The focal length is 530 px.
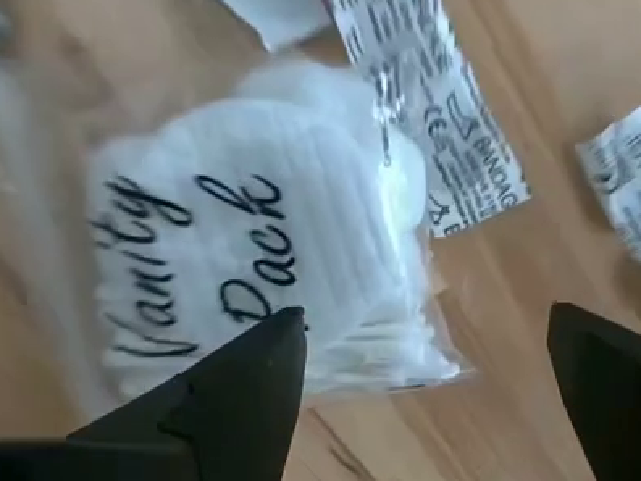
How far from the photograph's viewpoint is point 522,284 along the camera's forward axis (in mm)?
145

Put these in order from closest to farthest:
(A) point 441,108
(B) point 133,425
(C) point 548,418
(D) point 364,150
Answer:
(B) point 133,425 < (D) point 364,150 < (A) point 441,108 < (C) point 548,418

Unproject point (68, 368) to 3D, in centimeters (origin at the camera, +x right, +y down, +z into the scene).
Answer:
(-6.5, 3.4, 14.6)

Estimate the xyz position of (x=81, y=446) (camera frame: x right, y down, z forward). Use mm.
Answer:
(-18, 15, 42)

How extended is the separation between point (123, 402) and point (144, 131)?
7.2cm

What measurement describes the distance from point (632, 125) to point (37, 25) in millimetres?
153

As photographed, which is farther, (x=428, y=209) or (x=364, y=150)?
(x=428, y=209)

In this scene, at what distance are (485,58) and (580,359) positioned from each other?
83 millimetres

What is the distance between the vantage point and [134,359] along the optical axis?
12.8 centimetres

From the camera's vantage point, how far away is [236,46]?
13.2 cm

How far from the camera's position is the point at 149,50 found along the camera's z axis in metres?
0.132

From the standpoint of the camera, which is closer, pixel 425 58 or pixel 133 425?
pixel 133 425

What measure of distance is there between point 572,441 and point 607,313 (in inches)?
1.66

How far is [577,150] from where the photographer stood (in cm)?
13.8

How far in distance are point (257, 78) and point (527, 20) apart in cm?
7.3

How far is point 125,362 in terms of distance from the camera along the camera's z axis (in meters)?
0.129

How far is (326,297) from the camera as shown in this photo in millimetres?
118

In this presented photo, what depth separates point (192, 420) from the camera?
63 millimetres

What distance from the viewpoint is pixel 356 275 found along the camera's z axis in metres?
0.117

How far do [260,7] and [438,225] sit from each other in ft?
0.232

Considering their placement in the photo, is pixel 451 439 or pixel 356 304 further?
pixel 451 439

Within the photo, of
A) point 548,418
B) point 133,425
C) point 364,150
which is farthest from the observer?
point 548,418

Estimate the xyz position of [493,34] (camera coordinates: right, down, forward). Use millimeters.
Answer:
(46, -54, 132)
